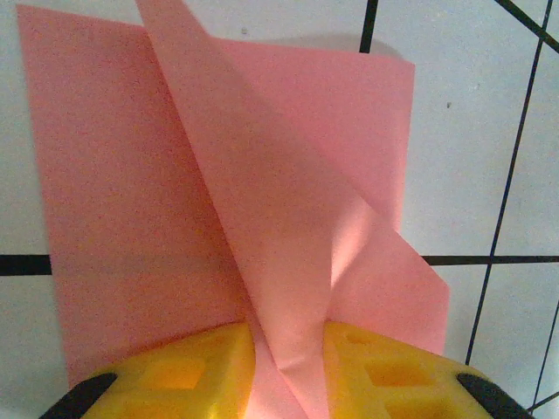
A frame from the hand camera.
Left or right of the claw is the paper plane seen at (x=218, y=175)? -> left
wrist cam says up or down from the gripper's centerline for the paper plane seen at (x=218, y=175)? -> up
